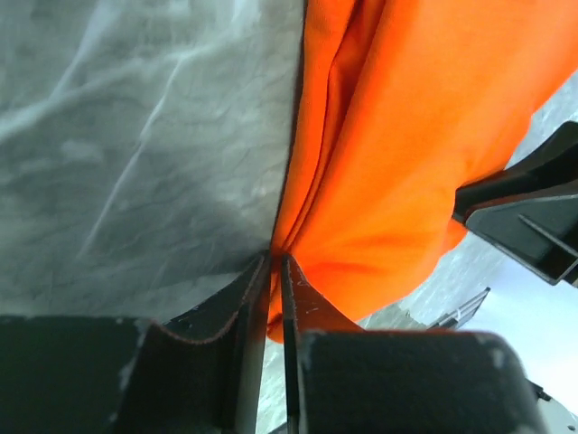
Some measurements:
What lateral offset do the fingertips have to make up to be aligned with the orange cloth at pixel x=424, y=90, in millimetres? right 57 mm
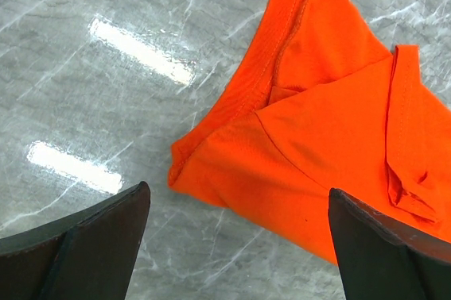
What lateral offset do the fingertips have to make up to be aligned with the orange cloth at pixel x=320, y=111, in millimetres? right 60 mm
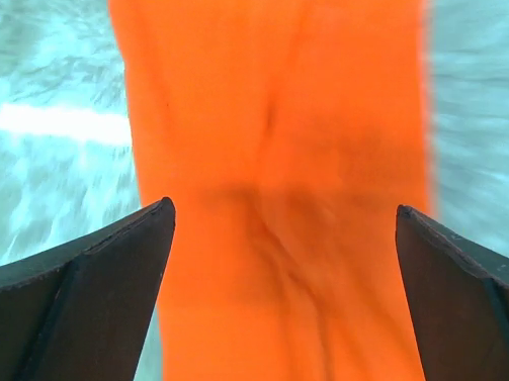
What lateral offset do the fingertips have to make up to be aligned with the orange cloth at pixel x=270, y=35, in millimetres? left 13 mm
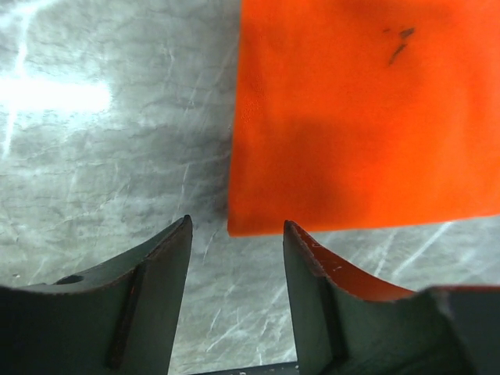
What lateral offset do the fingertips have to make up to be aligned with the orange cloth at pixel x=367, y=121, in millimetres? right 65 mm
